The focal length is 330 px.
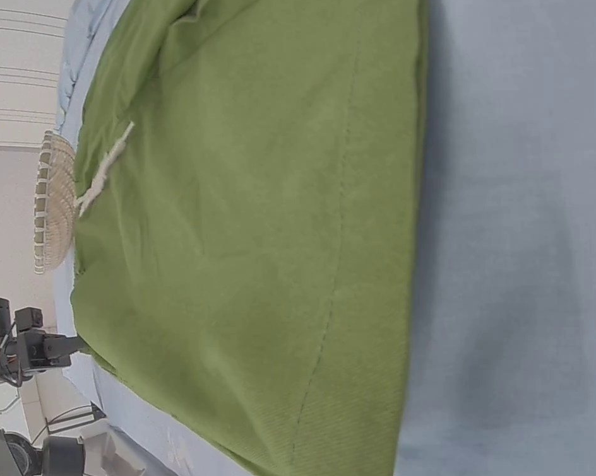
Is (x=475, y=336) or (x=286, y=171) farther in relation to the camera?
(x=286, y=171)

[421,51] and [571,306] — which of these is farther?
[421,51]

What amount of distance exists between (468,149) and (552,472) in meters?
0.094

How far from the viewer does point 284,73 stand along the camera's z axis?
14.7cm

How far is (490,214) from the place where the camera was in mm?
81

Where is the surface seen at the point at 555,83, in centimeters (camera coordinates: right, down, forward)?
(6.5, -4.6, 7.1)

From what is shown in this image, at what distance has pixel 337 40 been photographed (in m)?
0.126

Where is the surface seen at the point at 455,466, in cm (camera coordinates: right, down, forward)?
(4.7, 6.7, 7.5)

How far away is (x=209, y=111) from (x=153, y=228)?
0.092 m

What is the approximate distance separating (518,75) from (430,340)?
82 mm

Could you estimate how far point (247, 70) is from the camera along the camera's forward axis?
0.544ft

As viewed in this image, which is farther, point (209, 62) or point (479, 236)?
point (209, 62)

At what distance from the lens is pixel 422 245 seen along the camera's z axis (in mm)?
94

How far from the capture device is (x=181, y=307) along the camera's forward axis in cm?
19.6

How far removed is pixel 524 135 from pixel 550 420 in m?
0.077

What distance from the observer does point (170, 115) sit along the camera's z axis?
0.236 m

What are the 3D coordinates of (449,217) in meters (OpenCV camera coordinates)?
(0.043, -0.007, 0.089)

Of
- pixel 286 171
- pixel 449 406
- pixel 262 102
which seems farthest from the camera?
pixel 262 102

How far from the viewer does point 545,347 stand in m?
0.064

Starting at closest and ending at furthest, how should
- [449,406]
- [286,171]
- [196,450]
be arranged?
[449,406], [286,171], [196,450]

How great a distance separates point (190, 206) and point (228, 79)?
0.074m

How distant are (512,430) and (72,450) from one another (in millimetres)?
564

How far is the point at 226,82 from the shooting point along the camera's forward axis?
0.180 m
